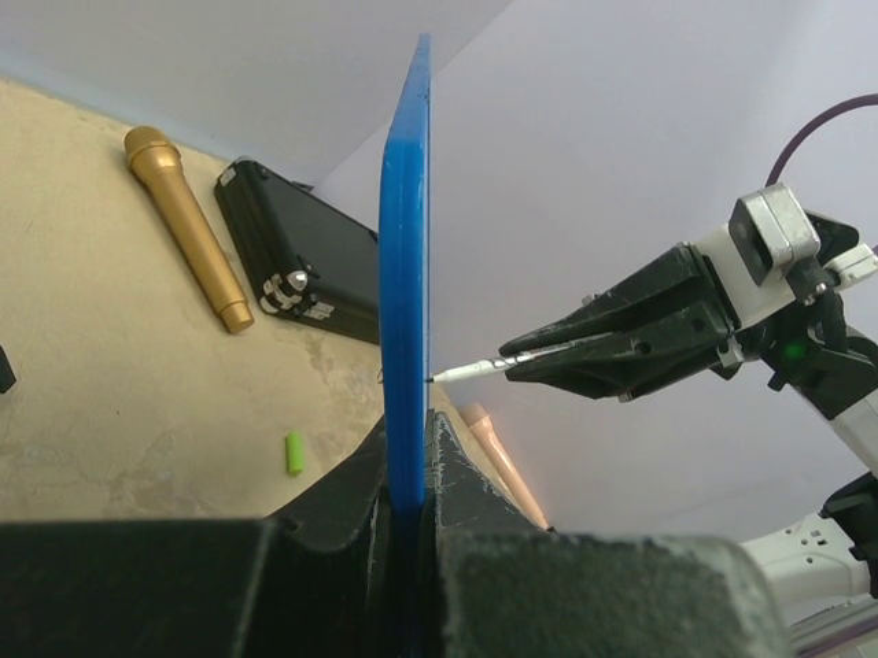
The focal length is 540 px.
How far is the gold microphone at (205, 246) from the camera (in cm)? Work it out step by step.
Actual size ≈ 23.3 cm
Opposite edges: (135, 127), (250, 324)
Size in the image = √((250 − 135)² + (324 − 127)²) = 228 px
Depth = focal length × actual size / size in the image = 540 × 23.3 / 228 = 55.2 cm
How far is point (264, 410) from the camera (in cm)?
48.5
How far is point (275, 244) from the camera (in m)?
0.58
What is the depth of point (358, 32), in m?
0.73
